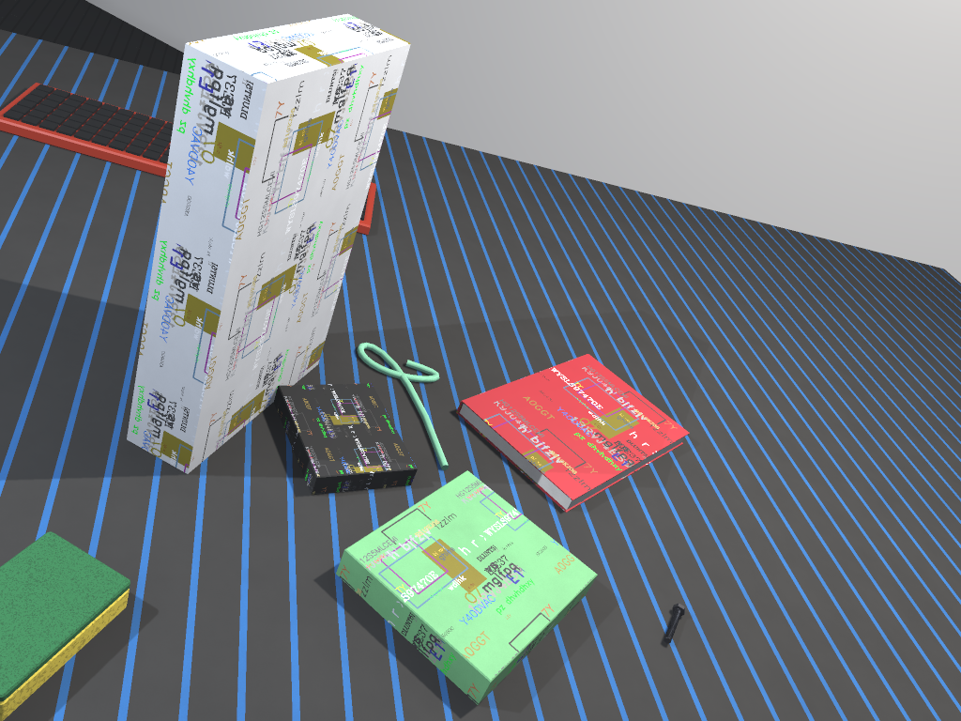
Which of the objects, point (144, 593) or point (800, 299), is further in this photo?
point (800, 299)

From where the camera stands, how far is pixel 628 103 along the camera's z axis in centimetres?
273.6

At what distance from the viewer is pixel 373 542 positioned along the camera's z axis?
62.7 centimetres

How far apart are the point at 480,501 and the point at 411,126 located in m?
2.579

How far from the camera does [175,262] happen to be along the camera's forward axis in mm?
572

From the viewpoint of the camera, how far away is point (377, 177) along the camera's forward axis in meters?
1.213

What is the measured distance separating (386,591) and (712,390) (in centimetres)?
57.3

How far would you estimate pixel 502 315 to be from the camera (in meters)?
1.015

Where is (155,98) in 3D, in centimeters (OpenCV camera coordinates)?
(-44.3, -35.7, 118.0)

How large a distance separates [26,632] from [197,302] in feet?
0.730

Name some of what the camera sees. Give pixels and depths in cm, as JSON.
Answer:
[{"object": "box", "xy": [256, 222], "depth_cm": 56.3}]

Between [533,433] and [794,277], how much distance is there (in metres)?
0.818

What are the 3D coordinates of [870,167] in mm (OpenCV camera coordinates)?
(1131, -560, 2514)

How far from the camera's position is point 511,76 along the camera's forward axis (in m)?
2.861

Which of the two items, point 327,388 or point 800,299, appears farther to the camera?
point 800,299

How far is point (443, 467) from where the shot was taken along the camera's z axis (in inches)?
29.96

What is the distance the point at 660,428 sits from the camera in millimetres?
901

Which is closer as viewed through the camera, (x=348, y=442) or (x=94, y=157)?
(x=348, y=442)
